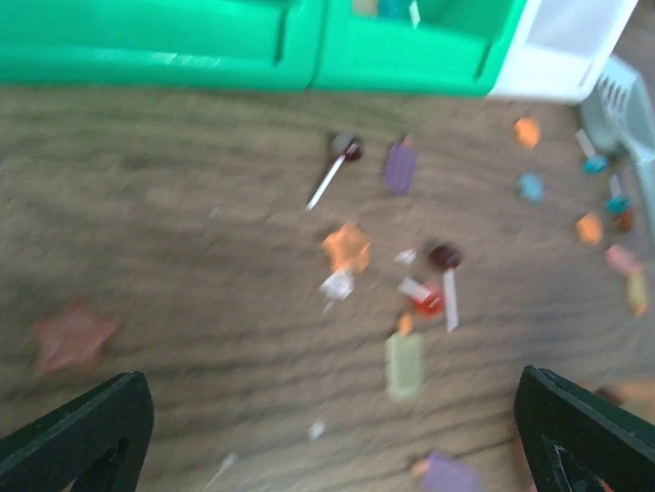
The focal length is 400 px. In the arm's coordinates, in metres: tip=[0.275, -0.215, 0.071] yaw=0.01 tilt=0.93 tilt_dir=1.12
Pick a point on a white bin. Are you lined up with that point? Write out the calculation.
White bin: pixel (565, 40)
Going straight down, the gripper lands at: (251, 399)
Error right in the picture ≈ 0.205 m
Error up in the picture ≈ 0.242 m
Picture right, in the arm's axes = (cos(yaw), sin(yaw)) = (cos(0.01), sin(0.01)) = (1.000, 0.010)
Picture up, in the arm's axes = (-sin(yaw), cos(yaw)) = (-0.010, 1.000)
Move = error right × picture right + error up × picture up = 0.205 × (1.000, 0.010) + 0.242 × (-0.010, 1.000) = (0.203, 0.244) m
Target = tip + move = (0.275, -0.215) + (0.203, 0.244) = (0.478, 0.029) m
Length of the move = √(0.203² + 0.244²) = 0.317 m
Lined up (within 0.02 m)? 0.317 ≥ 0.02, so no
